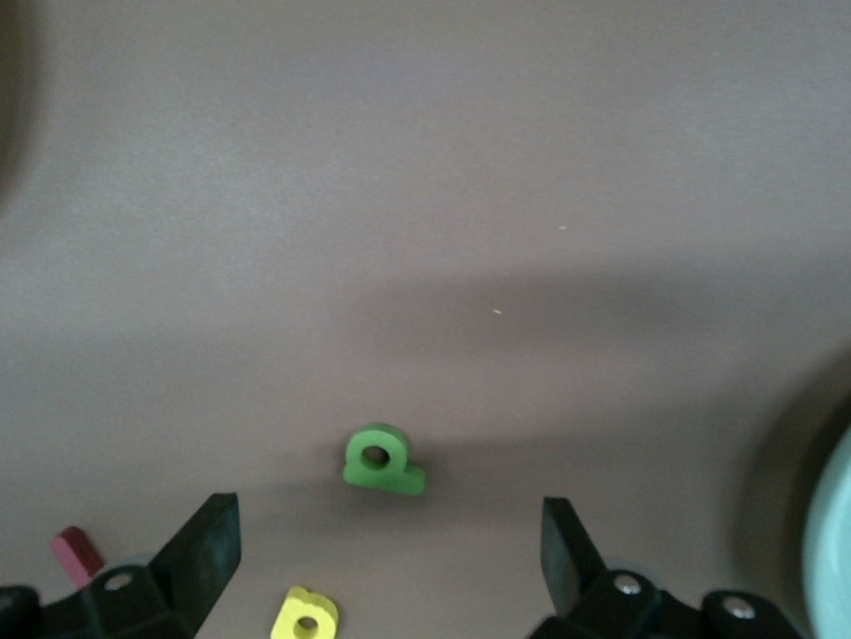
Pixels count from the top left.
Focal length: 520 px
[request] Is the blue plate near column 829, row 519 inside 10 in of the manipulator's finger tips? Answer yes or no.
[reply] yes
